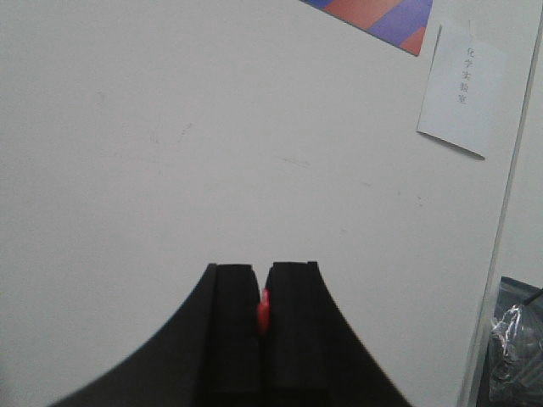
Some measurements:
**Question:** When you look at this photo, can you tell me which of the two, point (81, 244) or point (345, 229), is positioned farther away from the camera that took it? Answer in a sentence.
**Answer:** I think point (345, 229).

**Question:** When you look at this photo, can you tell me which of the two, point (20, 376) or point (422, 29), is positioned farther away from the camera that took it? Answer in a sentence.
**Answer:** I think point (422, 29).

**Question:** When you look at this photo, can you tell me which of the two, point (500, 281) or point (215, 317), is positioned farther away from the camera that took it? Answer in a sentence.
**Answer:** I think point (500, 281).

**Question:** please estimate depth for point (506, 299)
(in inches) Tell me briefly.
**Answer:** Maybe 39.3 in.

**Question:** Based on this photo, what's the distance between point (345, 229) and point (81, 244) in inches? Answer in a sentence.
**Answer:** They're about 21.0 in apart.

